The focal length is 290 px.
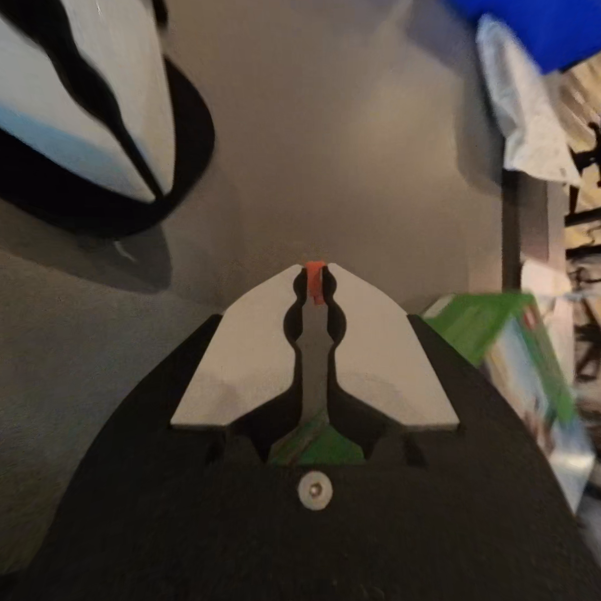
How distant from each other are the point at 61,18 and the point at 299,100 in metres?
0.204

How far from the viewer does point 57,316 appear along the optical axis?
169 millimetres

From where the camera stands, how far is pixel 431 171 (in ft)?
1.058

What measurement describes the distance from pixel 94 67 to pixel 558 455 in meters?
0.376

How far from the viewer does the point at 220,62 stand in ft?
0.710

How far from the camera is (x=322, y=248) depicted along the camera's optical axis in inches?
9.84

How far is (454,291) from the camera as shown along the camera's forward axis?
0.331 m

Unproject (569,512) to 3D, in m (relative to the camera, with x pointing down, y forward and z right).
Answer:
(0.037, 0.050, 0.047)

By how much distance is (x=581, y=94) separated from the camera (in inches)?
93.16

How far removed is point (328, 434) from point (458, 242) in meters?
0.271

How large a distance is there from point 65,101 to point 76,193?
94 millimetres

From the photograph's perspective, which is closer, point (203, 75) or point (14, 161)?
point (14, 161)

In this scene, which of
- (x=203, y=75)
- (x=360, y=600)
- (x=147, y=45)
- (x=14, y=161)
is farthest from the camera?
(x=203, y=75)

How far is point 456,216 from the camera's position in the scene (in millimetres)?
339

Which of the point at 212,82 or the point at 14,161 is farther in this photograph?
the point at 212,82

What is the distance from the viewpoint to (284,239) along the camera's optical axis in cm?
23.4

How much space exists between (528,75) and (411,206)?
1.022 ft

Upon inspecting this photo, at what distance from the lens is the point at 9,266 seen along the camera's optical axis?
161 mm

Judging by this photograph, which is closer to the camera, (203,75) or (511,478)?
(511,478)

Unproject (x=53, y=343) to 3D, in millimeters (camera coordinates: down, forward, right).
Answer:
(22, 168, -134)

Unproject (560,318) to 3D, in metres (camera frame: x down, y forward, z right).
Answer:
(0.028, 0.437, 0.410)

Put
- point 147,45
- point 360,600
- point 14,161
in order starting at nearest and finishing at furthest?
1. point 360,600
2. point 147,45
3. point 14,161

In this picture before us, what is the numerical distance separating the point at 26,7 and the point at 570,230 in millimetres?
2985
